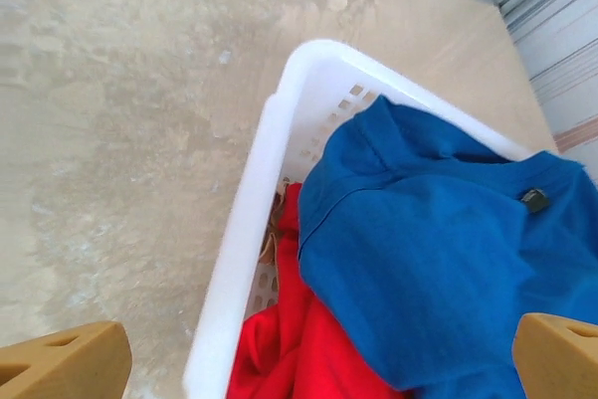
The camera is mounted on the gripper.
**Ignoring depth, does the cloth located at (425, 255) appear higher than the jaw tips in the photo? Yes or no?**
Yes.

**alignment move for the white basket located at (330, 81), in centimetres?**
Right: 0.8 centimetres, up: 2.6 centimetres.

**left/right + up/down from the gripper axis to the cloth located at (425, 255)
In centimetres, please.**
Right: 5.3 centimetres, down: 3.9 centimetres.

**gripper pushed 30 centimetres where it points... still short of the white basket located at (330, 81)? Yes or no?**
No.

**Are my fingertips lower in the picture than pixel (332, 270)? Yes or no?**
Yes.

